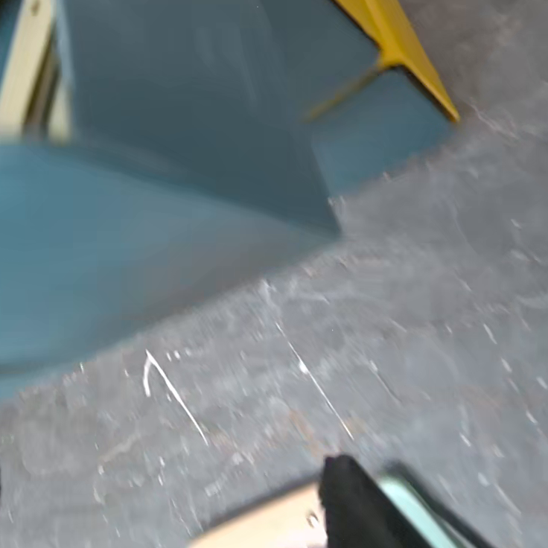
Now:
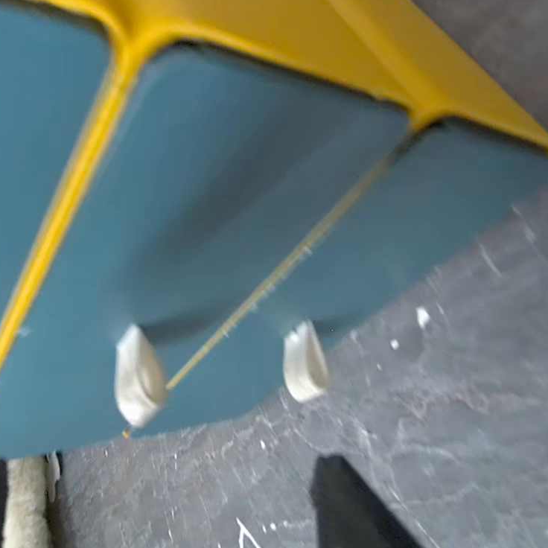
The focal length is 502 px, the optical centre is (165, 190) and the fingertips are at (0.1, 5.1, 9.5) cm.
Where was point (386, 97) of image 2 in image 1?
[370, 34]
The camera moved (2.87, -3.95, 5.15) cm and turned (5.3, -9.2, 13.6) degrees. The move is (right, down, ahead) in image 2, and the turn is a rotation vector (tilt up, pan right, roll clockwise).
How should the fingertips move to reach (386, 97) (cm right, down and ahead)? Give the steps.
Match in image 1: (370, 34)
Lens distortion: small, but non-square pixels can throw off triangulation
Depth by eye ≈ 10.8 cm
Right of the camera = (x - centre x) × depth / focal length = (386 - 165) × 10.8 / 502 = 4.8 cm
Down from the camera = (y - centre y) × depth / focal length = (97 - 190) × 10.8 / 502 = -2.0 cm
Offset = (right, down, depth) - fingertips = (4.8, -2.0, 10.8) - (0.1, 5.1, 9.5) = (4.7, -7.1, 1.3) cm
Is that point where the fingertips would close? no
